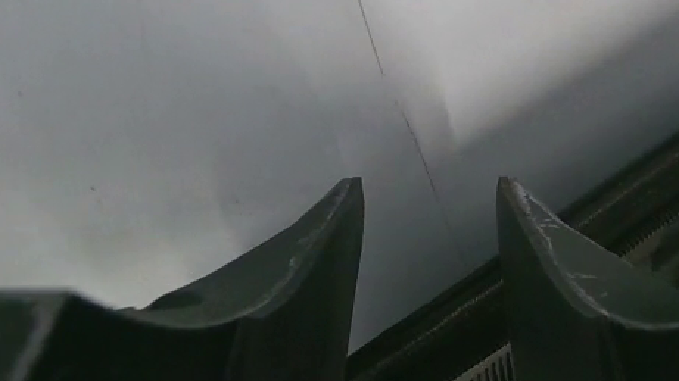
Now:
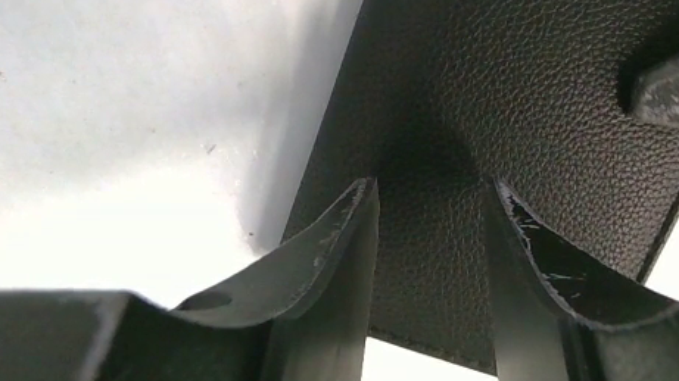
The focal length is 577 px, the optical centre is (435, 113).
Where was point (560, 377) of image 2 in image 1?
on the gripper
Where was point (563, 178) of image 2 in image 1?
out of view
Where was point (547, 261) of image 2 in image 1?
on the gripper
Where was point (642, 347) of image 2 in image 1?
on the gripper
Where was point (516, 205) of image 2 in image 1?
on the gripper
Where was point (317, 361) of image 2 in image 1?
on the gripper
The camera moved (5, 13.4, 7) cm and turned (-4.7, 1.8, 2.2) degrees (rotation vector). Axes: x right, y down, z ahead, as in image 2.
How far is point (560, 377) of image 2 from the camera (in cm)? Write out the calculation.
Same point in image 1: it moves with the camera, so can't triangulate
Depth ~ 6.4 cm
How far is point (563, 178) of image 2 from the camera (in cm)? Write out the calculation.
Same point in image 1: out of view, so can't triangulate
Depth ~ 17.6 cm
